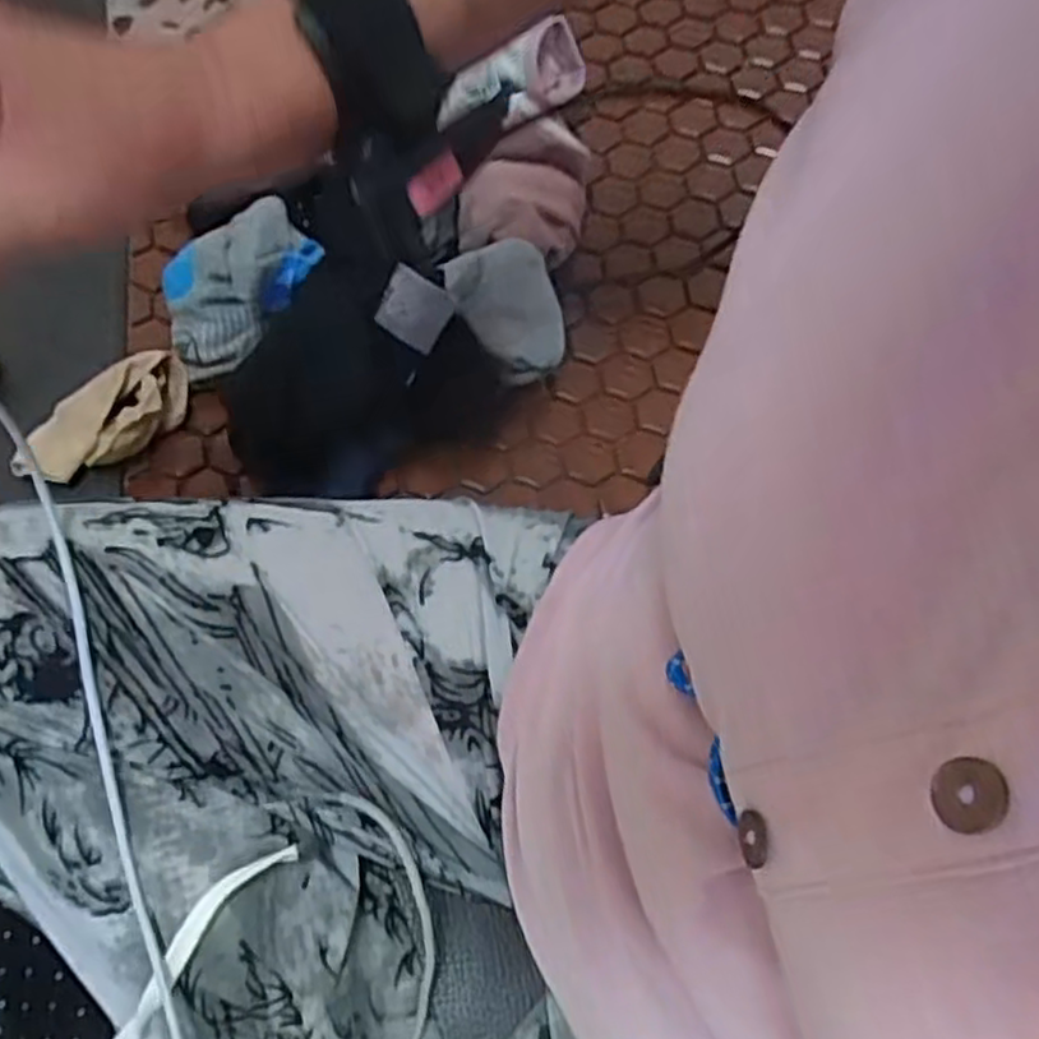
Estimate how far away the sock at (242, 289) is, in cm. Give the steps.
Endpoints: (293, 222), (172, 345)
Real size ≈ 10.3 cm
Size in the image = √((293 − 172)² + (345 − 222)²) = 173 px
Focal length ≈ 900 px
Distance from the camera = focal length × real size ÷ size in the image = 900 × 10.3 ÷ 173 = 53.6 cm
